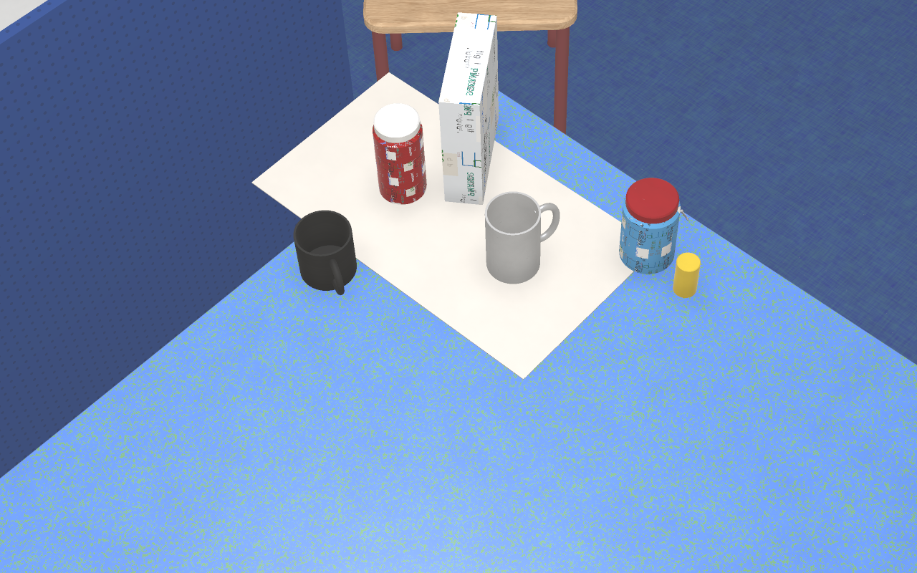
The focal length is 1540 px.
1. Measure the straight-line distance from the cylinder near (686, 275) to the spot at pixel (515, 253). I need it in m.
0.23
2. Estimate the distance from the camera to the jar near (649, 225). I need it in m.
2.06
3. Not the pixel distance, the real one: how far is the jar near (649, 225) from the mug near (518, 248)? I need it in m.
0.18
